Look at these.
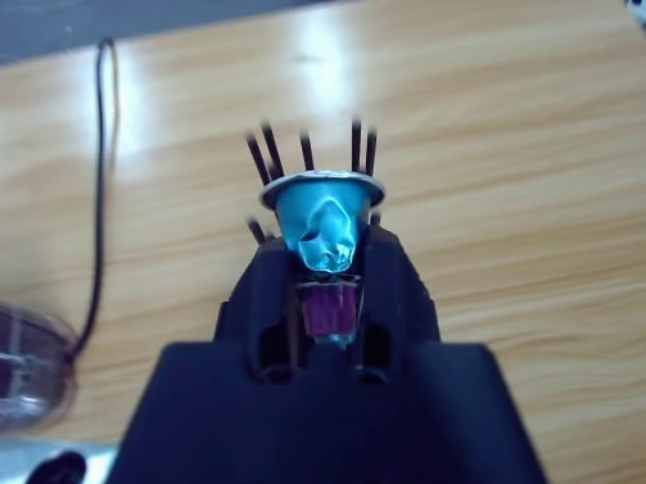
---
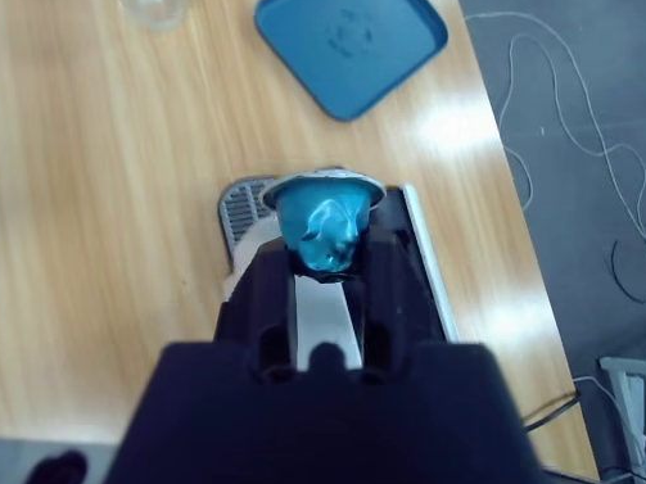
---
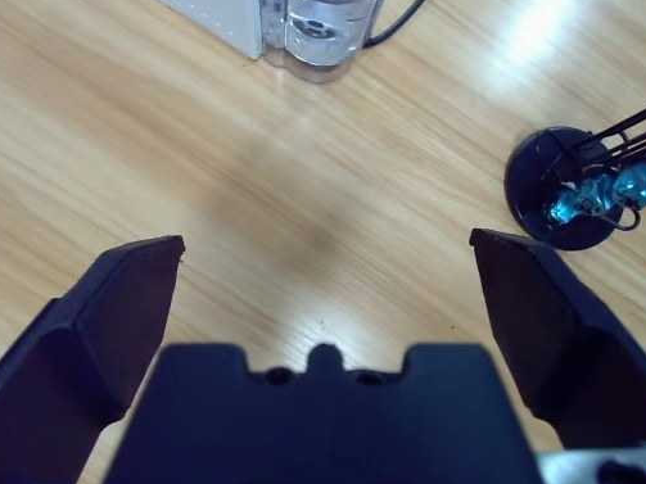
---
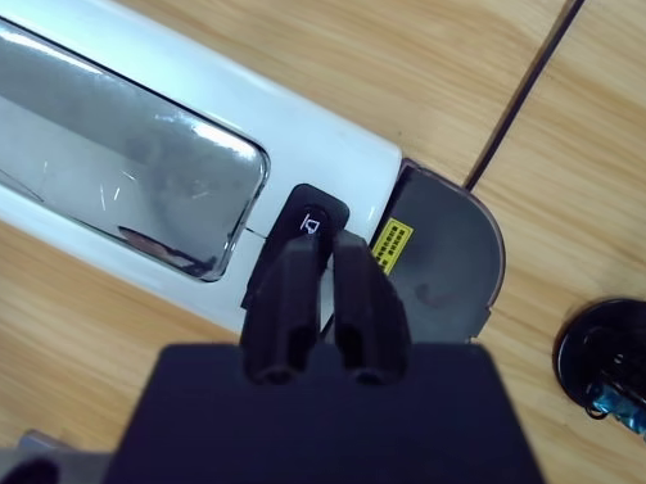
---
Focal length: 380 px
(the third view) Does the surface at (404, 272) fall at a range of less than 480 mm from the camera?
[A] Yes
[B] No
[A] Yes
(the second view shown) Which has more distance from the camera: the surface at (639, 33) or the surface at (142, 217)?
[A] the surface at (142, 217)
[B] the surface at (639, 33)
[B] the surface at (639, 33)
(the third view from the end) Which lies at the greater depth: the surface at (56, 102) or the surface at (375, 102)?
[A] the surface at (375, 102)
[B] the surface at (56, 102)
[A] the surface at (375, 102)
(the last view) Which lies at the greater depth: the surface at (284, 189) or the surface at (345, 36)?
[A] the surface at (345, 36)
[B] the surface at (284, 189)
[A] the surface at (345, 36)
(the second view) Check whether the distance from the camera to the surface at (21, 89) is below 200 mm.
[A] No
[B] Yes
[A] No
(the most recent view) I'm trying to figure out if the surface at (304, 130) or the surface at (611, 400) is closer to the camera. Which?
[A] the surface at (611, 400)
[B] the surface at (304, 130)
[B] the surface at (304, 130)
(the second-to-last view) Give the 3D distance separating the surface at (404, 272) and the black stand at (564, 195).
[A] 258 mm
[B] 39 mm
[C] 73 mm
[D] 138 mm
[D] 138 mm
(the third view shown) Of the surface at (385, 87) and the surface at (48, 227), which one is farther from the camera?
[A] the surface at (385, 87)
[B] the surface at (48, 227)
[A] the surface at (385, 87)
